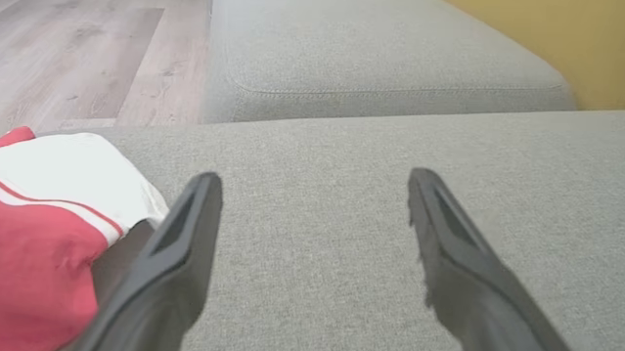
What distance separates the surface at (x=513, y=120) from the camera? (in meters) 0.493 m
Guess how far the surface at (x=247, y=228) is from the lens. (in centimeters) 32.1 cm
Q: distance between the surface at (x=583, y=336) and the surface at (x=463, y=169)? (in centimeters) 16.4 cm
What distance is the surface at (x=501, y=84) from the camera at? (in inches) 27.4 in
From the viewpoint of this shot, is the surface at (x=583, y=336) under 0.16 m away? no
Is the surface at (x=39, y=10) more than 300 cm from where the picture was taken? no
